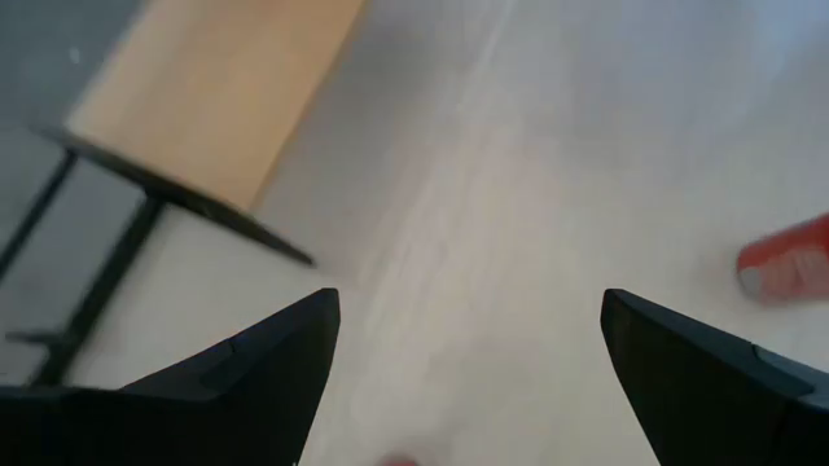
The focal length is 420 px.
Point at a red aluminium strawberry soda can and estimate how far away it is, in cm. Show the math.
Position in the image: (784, 260)
Edges: (781, 231), (788, 301)
Apparent span = √((788 - 781)² + (301 - 231)²) = 70 px
Physical span ≈ 6.1 cm
Distance = focal length · physical span / apparent span = 420 · 6.1 / 70 = 36.6 cm
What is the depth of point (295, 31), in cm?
33.8
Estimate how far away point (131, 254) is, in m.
0.469
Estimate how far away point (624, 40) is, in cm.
46.0
